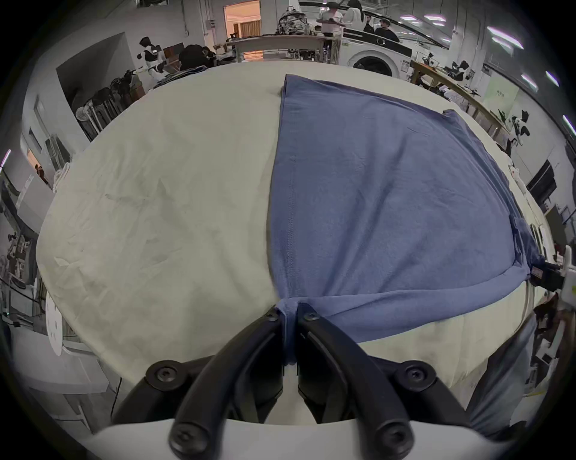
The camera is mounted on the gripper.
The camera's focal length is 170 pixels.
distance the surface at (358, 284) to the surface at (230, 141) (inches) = 9
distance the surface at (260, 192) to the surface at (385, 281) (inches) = 6
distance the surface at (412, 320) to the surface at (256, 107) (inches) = 15
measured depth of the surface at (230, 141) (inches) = 7
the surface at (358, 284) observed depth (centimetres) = 16
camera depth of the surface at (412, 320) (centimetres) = 15
